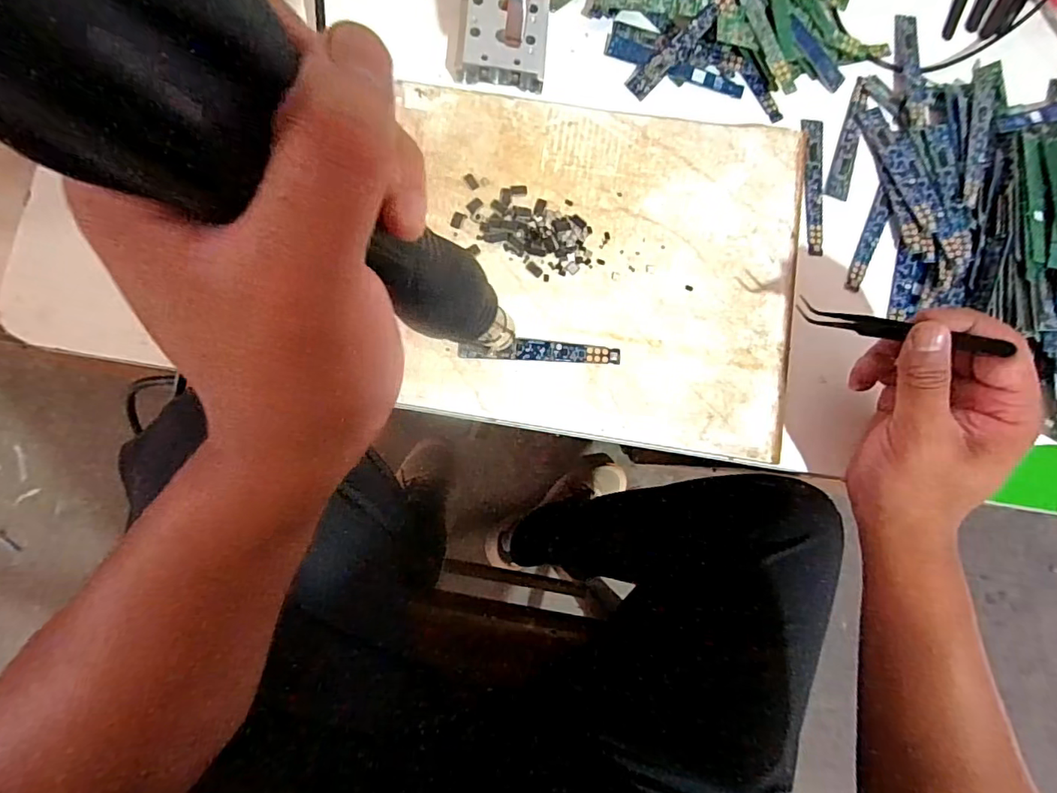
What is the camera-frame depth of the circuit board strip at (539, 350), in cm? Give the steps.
Edge pixels: (459, 347), (620, 354)
Physical size across the line of sight ≈ 10.1 cm
Size in the image = √((620 - 459)² + (354 - 347)²) = 161 px
Focal length ≈ 530 px
Depth = focal length × physical size / size in the image = 530 × 10.1 / 161 = 33.2 cm
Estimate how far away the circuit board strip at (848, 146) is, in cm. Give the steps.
Edge pixels: (863, 78), (834, 198)
Physical size across the line of sight ≈ 9.0 cm
Size in the image = √((863 - 834)² + (198 - 78)²) = 123 px
Depth = focal length × physical size / size in the image = 530 × 9.0 / 123 = 38.8 cm
